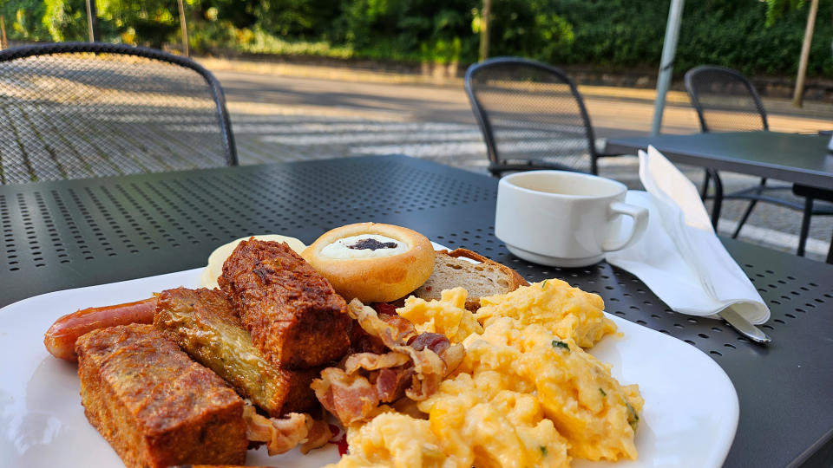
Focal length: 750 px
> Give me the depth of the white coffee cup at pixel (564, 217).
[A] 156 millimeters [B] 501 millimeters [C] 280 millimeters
B
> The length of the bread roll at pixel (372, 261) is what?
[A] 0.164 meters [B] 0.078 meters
B
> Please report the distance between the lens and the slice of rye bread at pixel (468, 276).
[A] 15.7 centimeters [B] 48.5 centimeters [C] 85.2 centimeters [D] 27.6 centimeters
B
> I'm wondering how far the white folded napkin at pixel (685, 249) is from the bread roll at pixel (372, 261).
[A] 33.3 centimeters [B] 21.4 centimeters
B
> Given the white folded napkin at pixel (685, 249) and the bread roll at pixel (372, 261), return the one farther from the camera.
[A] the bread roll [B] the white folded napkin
B
